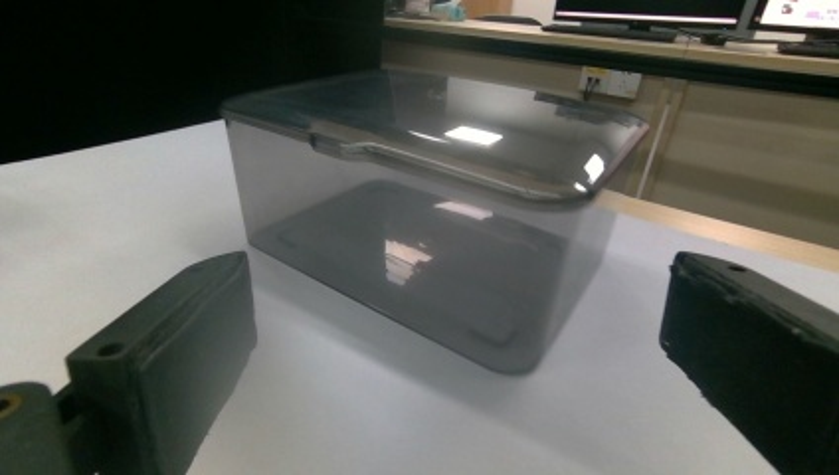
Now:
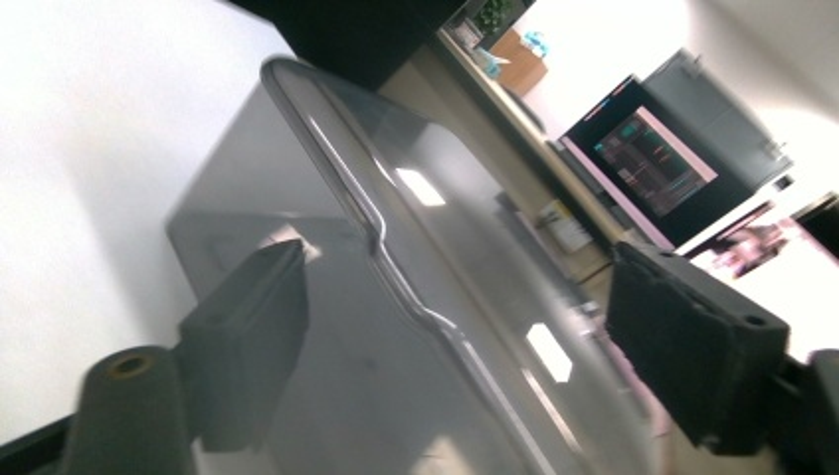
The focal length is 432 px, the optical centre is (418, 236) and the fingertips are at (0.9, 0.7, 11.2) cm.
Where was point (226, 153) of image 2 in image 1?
[243, 176]
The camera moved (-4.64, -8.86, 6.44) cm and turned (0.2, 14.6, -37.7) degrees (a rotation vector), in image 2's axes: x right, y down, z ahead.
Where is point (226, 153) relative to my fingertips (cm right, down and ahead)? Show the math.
Match in image 1: (243, 176)
Lens distortion: small
Corrected for the turn = (243, 176) rotated by (-0.2, -14.6, 37.7) degrees = (194, 25)
Parallax in y = 25 - 153 = -128 px
Pixels from centre = 25 - 236 = -211 px
Depth = (focal length × move down - pixels from centre × move ahead) / parallax = (432 × (-8.86) - (-211) × 6.44) / (-128) = (-3827.52 - (-1358.84)) / (-128) = -2468.68 / (-128) = 19.3 cm
Right of the camera = (x - centre x) × depth / focal length = (226 - 418) × 19.3 / 432 = -8.6 cm
Down from the camera = (y - centre y) × depth / focal length = (153 - 236) × 19.3 / 432 = -3.7 cm
From the fingertips = (right, down, depth) - fingertips = (-8.6, -3.7, 19.3) - (0.9, 0.7, 11.2) = (-9.5, -4.4, 8.1) cm
Would the fingertips close on that exact spot? no
